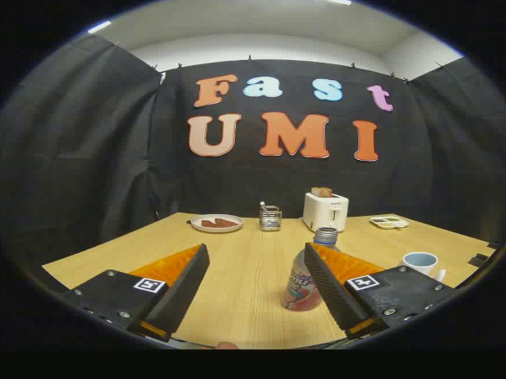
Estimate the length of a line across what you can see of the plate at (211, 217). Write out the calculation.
Physical span ≈ 20.3 cm
Opposite edges: (190, 223), (242, 223)
Apparent span = 242 − 190 = 52 px
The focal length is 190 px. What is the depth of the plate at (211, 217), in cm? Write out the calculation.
Depth = focal length × physical span / apparent span = 190 × 20.3 / 52 = 74.2 cm
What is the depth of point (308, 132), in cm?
82.3
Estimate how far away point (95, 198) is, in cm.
61.3
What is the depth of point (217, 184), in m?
0.900
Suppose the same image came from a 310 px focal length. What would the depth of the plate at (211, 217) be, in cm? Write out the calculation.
Depth = focal length × physical span / apparent span = 310 × 20.3 / 52 = 121.0 cm
